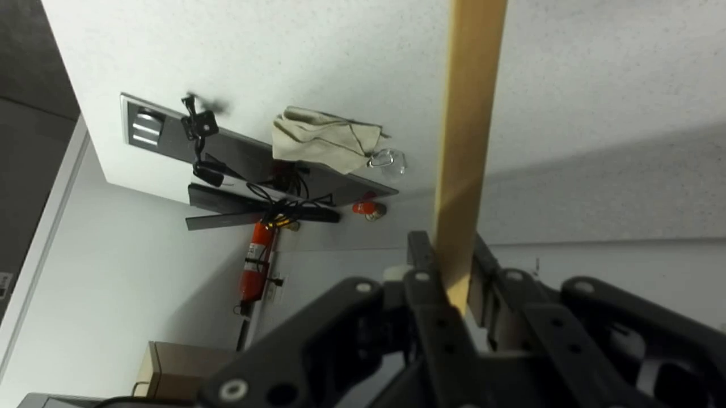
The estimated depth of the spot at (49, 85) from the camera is 316.9 centimeters.
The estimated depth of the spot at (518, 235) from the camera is 60.7 centimeters.
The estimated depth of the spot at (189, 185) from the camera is 120.2 centimeters.
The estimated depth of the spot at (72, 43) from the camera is 49.4 centimeters.
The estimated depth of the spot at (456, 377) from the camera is 7.8 centimeters.
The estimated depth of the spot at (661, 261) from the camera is 44.3 centimeters.
